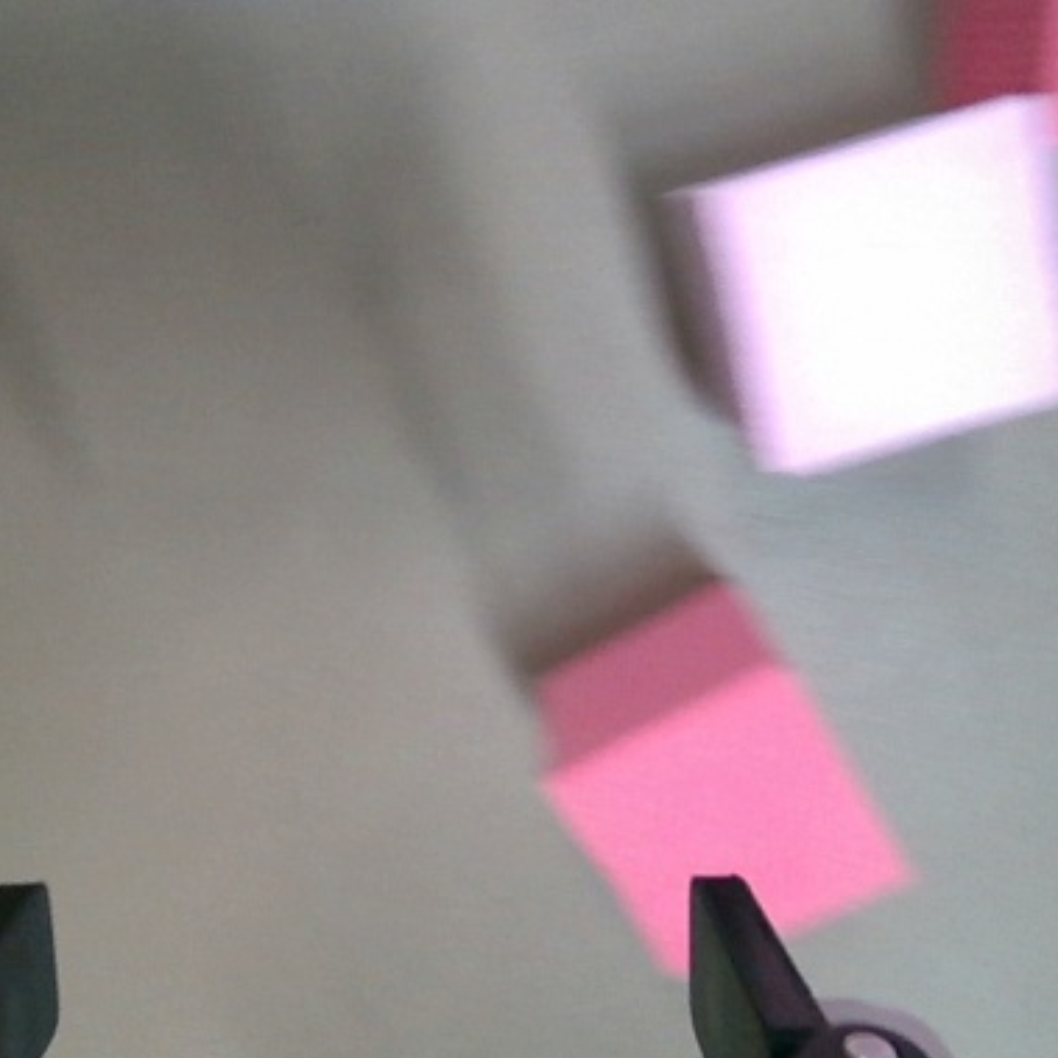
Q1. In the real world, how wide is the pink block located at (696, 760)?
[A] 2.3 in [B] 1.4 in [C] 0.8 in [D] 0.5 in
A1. A

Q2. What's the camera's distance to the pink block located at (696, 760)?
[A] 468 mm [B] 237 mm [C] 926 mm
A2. B

